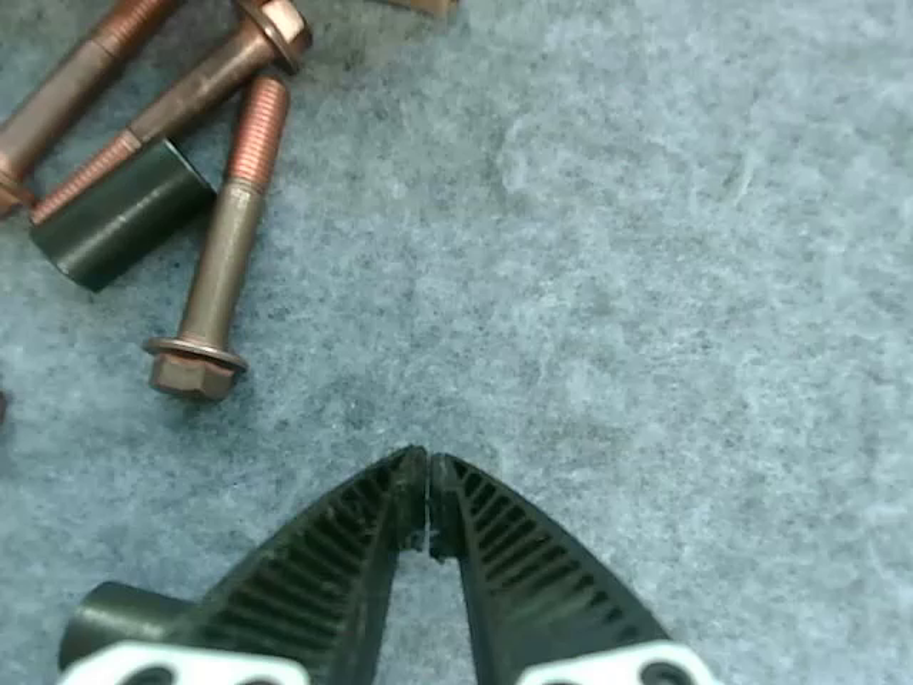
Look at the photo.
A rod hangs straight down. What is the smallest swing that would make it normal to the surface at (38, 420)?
0°

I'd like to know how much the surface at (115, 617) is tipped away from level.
35°

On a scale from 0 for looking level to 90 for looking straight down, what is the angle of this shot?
80°

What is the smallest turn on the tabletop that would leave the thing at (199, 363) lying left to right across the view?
85°

